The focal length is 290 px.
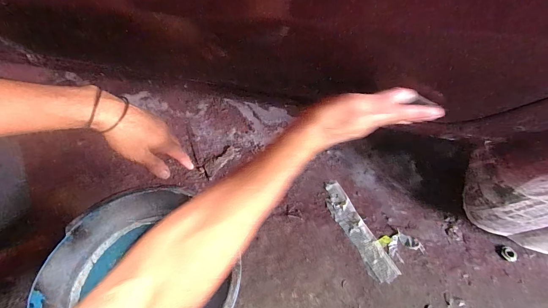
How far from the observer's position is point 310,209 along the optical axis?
2.308ft

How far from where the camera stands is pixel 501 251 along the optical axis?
63.6cm

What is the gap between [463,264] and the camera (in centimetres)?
62.7

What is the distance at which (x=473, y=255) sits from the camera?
636mm

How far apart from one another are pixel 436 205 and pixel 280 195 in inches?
21.37

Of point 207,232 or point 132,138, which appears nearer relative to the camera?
point 207,232

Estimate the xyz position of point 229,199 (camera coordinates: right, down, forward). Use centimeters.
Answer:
(-4.7, 4.8, 30.6)

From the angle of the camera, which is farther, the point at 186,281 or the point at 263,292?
the point at 263,292

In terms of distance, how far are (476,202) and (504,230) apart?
9.7 centimetres

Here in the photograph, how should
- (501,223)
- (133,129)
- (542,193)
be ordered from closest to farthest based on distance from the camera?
1. (133,129)
2. (542,193)
3. (501,223)

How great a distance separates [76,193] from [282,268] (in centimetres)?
46.6

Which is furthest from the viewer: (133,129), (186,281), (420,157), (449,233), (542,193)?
(420,157)

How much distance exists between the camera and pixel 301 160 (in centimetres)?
33.1

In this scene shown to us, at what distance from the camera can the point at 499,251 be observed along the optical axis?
25.18 inches

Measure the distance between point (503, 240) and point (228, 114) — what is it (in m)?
0.737

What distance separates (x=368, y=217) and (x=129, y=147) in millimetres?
535

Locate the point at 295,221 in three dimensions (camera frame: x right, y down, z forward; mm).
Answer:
(50, 158, 682)

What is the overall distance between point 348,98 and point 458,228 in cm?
53.4

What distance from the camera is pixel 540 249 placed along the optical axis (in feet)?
1.945

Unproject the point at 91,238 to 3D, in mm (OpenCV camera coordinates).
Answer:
(-280, 130, 449)

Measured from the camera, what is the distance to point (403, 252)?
2.117 feet

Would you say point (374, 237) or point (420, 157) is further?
point (420, 157)

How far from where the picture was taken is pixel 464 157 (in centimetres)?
71.5
